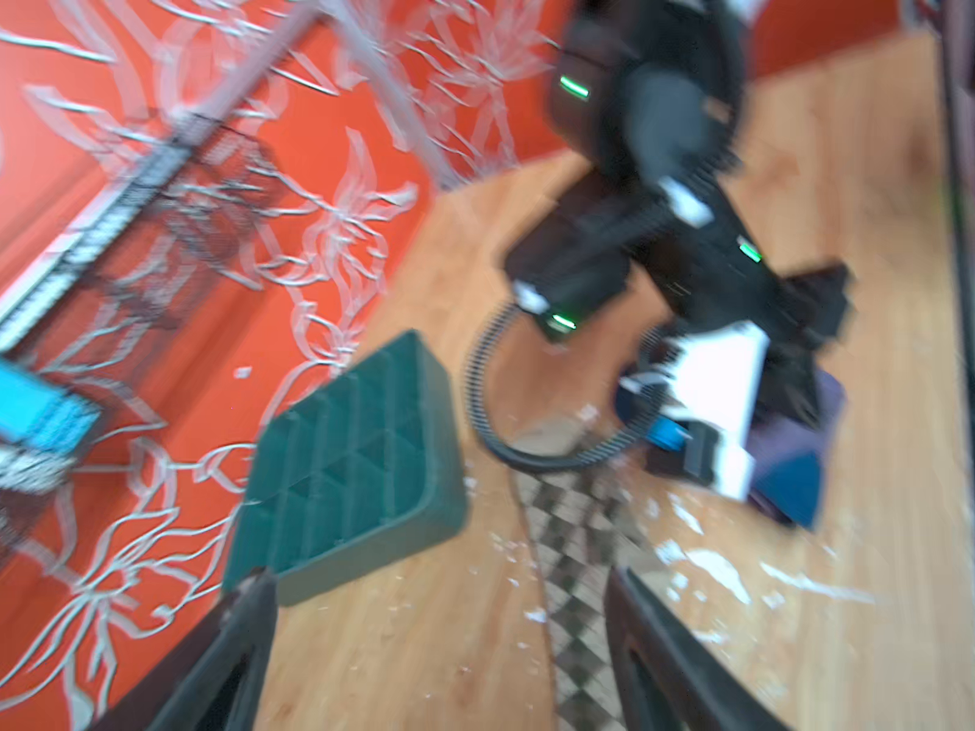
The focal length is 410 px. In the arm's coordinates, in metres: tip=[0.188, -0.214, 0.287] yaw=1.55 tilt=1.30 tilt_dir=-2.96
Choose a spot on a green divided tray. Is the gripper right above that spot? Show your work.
Green divided tray: pixel (354, 488)
Spot straight below the gripper: (690, 704)
Offset right in the picture ≈ -0.264 m
Offset up in the picture ≈ 0.194 m
Picture right, in the arm's axes = (cos(yaw), sin(yaw)) = (cos(1.55), sin(1.55)) = (0.021, 1.000)
Picture up, in the arm's axes = (-sin(yaw), cos(yaw)) = (-1.000, 0.021)
Move = offset right × picture right + offset up × picture up = -0.264 × (0.021, 1.000) + 0.194 × (-1.000, 0.021) = (-0.200, -0.260) m
Target = tip + move = (0.188, -0.214) + (-0.200, -0.260) = (-0.012, -0.474) m
Distance to move = √((-0.200)² + (-0.260)²) = 0.328 m
Lined up (within 0.02 m)? 0.328 ≥ 0.02, so no
